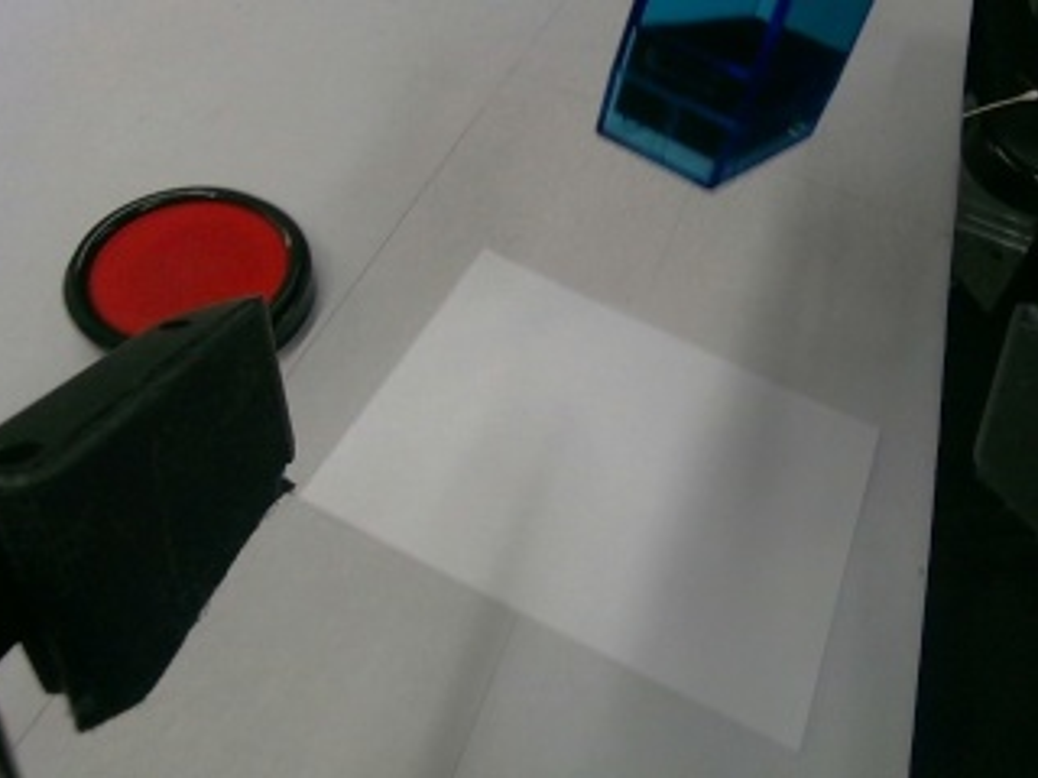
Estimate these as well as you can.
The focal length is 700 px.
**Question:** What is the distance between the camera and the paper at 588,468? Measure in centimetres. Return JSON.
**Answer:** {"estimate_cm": 20.9}

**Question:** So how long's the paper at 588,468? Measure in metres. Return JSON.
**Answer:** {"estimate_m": 0.145}

